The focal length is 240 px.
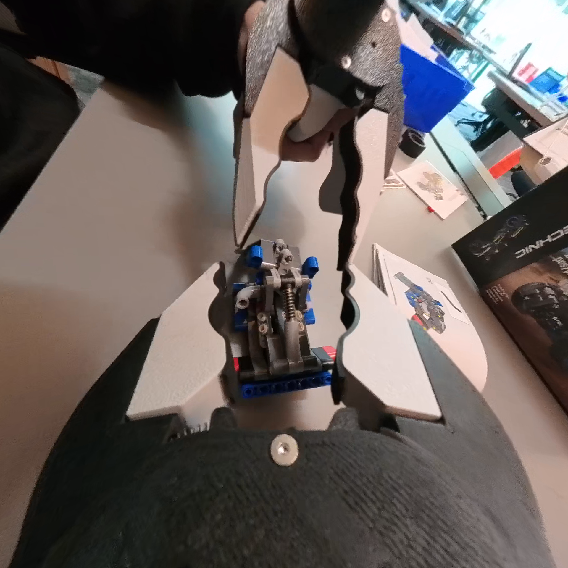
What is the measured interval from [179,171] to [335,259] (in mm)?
167

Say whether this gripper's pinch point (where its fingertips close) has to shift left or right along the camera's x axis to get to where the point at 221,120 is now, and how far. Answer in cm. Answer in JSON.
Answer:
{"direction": "left", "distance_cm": 7.3}

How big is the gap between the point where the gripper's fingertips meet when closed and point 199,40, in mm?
206

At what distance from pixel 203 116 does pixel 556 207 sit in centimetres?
38.3

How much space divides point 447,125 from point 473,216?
43.3 cm

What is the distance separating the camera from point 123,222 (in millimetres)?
173

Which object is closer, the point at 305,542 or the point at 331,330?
the point at 305,542

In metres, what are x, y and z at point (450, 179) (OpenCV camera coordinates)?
(0.324, -0.203, 0.463)

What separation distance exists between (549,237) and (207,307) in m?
0.341

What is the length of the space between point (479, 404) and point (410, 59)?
22.62 inches

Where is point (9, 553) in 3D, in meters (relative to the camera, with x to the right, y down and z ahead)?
(-0.104, 0.102, 0.090)

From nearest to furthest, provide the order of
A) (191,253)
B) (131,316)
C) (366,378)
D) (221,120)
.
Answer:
1. (366,378)
2. (131,316)
3. (191,253)
4. (221,120)

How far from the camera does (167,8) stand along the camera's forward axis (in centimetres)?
18.9

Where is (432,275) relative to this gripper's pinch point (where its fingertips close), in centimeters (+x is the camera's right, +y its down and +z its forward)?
(17.6, 0.4, 13.0)

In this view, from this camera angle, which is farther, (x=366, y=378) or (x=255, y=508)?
(x=366, y=378)

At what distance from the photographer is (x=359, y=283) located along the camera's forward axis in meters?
0.109

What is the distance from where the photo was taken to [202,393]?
0.214ft

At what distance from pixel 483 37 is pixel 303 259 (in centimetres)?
632.1

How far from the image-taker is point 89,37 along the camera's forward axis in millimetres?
210

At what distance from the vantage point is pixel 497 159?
2.198m

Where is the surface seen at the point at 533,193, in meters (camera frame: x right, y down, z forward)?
(0.264, -0.096, 0.252)

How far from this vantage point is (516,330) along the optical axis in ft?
0.895

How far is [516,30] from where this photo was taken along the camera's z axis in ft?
12.211

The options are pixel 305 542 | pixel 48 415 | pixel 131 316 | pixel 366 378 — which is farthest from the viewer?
pixel 131 316

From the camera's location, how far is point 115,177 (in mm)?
189

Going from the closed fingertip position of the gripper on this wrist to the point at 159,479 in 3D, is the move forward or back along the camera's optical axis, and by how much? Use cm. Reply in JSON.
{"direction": "back", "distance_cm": 10.7}
